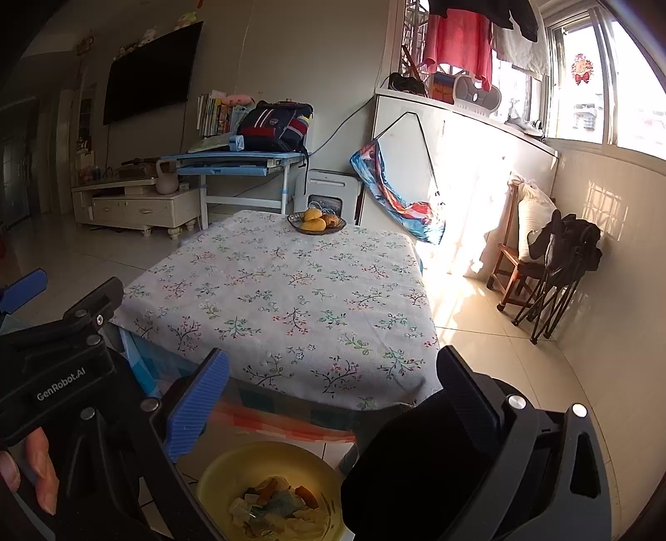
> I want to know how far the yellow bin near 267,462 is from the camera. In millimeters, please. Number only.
353
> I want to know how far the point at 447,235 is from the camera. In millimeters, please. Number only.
1364
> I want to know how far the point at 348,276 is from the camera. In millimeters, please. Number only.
449
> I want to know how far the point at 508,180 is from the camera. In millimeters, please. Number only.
1149
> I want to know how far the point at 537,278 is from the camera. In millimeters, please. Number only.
1060
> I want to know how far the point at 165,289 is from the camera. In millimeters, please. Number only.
342
